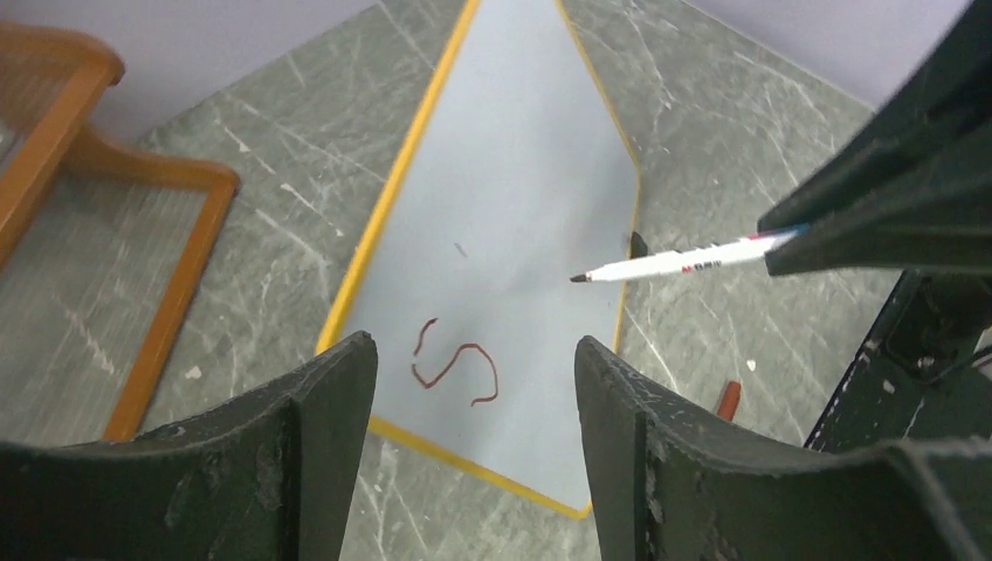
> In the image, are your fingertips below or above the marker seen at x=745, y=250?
below
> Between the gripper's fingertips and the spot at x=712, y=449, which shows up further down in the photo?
the spot at x=712, y=449
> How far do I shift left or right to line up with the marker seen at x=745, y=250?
right: 10.4 cm
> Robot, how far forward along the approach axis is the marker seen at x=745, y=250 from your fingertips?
5.4 cm
